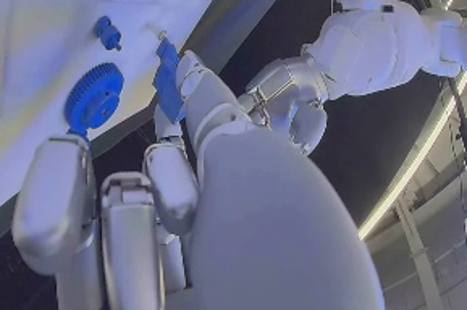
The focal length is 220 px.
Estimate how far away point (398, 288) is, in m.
2.049
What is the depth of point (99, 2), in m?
0.113
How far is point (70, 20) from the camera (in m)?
0.102
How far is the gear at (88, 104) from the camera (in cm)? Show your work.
Physical size ~ 5.9 cm
Edge pixels: (68, 125), (121, 72)
Size in pixels = sqrt((121 - 68)**2 + (125 - 72)**2) = 75 px
Depth = focal length * physical size / size in pixels = 220 * 5.9 / 75 = 17.3 cm
